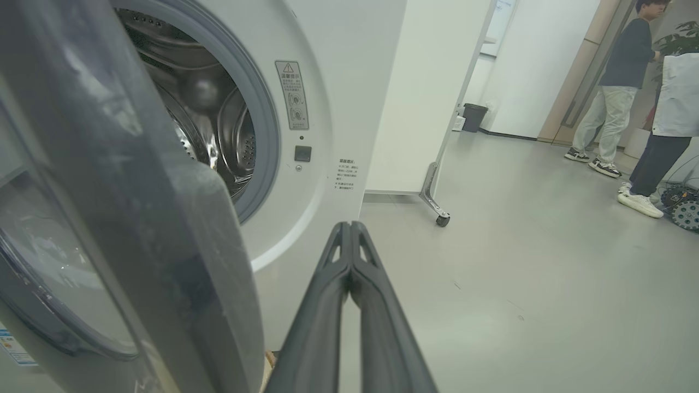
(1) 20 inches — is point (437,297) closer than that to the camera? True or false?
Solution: false
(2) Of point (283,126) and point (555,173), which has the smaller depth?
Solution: point (283,126)
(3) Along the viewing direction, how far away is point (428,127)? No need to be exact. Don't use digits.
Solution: forty-four inches
